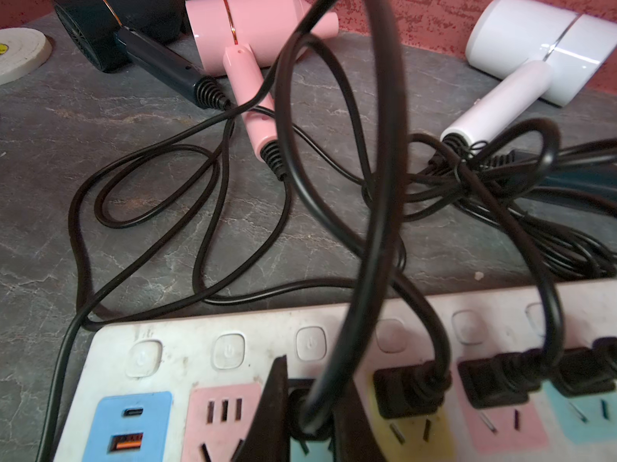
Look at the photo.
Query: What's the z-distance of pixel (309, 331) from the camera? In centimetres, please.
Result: About 13.7 cm.
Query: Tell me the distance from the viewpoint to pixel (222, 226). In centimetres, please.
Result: About 20.6 cm.
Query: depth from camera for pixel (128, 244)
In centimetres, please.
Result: About 19.9 cm.
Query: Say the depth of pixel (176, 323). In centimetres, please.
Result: About 14.0 cm.
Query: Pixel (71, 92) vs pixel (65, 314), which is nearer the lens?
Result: Pixel (65, 314).
